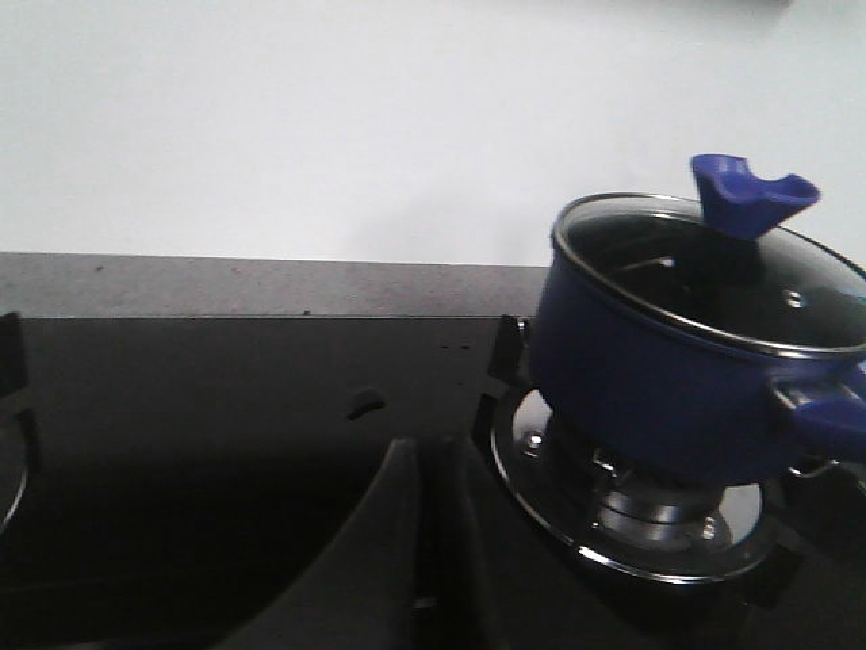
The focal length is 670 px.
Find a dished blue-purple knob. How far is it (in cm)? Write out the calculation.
Pixel: (744, 206)
Opposite edges: (737, 237), (756, 177)
Span in the image = √((756 − 737)² + (237 − 177)²) = 63 px
True span ≈ 3.2 cm
Distance = focal length × true span / span in the image = 670 × 3.2 / 63 = 34.0 cm
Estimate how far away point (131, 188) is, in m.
0.520
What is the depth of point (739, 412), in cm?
29.7
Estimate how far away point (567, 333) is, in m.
0.344
